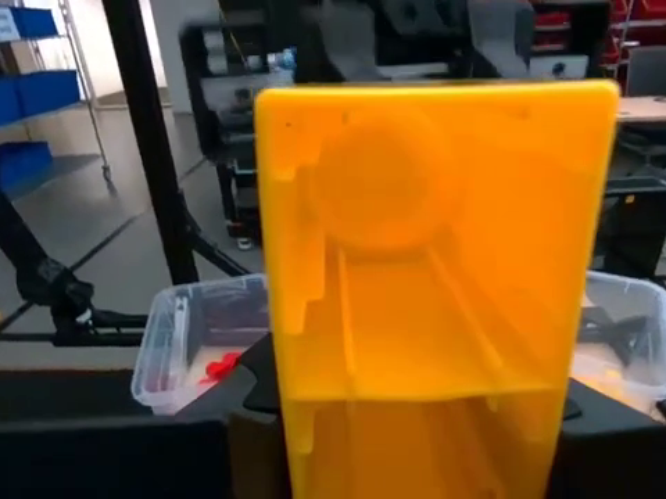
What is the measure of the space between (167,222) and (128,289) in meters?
2.278

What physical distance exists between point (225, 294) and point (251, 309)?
0.054 meters

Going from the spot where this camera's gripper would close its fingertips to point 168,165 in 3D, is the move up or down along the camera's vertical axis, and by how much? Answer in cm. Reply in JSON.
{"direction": "up", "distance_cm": 14.3}

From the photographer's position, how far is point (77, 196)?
424.1cm

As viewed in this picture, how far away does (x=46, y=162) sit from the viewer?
4264 mm

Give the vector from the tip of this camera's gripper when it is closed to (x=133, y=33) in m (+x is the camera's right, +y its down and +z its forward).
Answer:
(-0.273, -0.301, 0.479)

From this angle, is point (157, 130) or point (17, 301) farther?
point (17, 301)

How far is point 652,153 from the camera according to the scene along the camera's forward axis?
3.448m

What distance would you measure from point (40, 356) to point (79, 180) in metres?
2.929

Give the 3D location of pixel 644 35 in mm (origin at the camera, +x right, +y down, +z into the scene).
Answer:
(2863, -1971, 4019)

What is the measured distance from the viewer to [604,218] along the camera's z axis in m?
2.385

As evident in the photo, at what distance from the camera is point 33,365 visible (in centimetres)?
212.7

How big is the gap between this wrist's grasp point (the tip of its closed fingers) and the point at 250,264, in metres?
2.838

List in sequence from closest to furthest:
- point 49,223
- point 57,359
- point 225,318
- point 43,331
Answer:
point 225,318
point 57,359
point 43,331
point 49,223

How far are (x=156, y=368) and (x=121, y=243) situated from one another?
3078 millimetres

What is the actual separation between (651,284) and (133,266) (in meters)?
2.954

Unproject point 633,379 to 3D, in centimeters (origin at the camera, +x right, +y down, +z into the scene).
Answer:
(47.0, 20.3, 68.2)

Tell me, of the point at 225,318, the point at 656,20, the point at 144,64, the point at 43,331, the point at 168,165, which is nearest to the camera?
the point at 144,64

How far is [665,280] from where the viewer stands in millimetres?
2461

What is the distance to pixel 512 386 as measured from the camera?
2.37 inches

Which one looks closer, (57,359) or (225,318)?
(225,318)

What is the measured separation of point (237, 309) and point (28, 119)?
417.0cm

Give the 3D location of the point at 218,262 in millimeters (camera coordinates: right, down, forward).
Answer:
(-187, 22, 738)

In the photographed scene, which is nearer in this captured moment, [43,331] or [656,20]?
[43,331]

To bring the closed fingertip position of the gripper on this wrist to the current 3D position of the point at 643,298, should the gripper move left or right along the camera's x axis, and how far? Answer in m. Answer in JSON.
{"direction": "right", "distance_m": 0.450}

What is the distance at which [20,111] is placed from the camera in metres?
3.777

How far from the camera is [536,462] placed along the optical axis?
0.201ft
